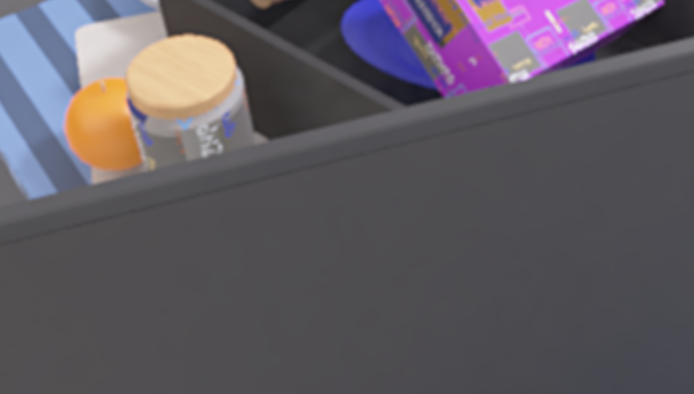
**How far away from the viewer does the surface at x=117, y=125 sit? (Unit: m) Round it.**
0.91 m

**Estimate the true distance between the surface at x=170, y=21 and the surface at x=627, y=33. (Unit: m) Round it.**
0.40 m

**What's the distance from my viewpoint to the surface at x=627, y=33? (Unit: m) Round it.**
1.01 m

